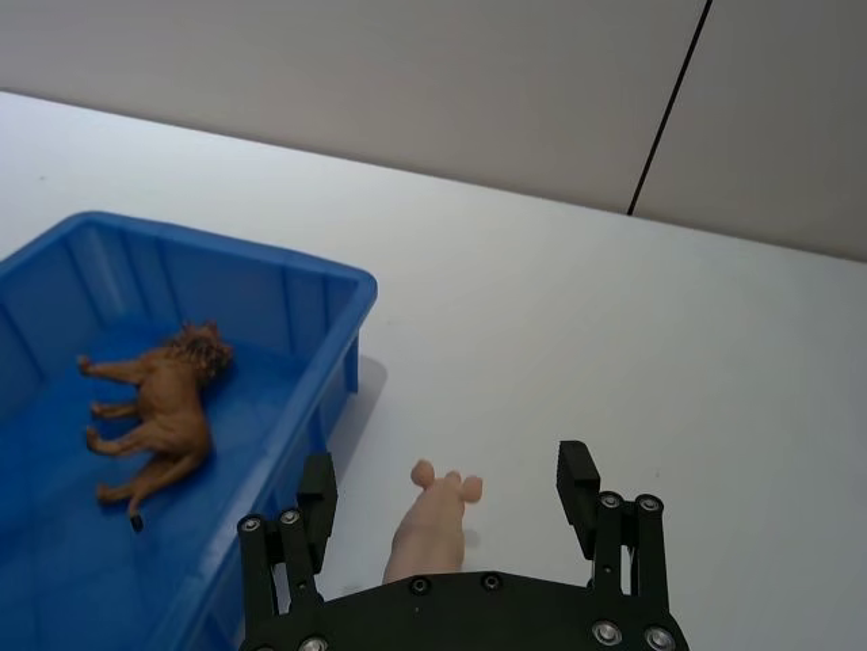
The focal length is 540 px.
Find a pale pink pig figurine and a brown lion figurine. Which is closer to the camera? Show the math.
Pale pink pig figurine: pixel (428, 536), depth ≈ 20.5 cm
Brown lion figurine: pixel (170, 376), depth ≈ 26.6 cm
Comparison: 20.5 < 26.6
Answer: pale pink pig figurine
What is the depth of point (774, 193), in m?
0.45
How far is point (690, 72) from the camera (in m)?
0.41
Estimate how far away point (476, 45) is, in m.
0.44
